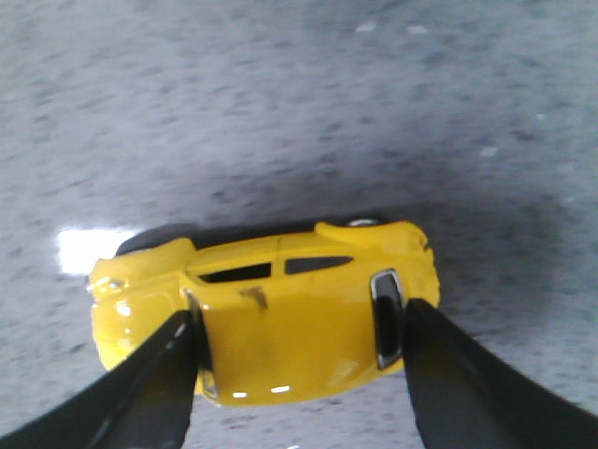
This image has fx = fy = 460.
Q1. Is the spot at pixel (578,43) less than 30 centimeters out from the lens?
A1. yes

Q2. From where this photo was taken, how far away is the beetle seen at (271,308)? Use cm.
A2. 10.9 centimeters

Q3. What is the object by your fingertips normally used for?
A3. Playing with, as a toy

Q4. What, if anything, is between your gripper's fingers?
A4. A yellow toy car

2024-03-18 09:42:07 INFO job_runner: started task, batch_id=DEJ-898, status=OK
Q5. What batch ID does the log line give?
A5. The batch ID is DEJ-898.

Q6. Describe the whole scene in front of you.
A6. A shiny yellow toy car with dark windows sits on a grey, speckled surface. Two dark gripper fingers reach in from the bottom of the view, one on each side of the car. A small, bright white patch shows on the surface near one end of the car.

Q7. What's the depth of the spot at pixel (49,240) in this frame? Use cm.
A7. 14.5 centimeters

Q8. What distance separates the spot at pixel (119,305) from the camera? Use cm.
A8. 12.0 centimeters

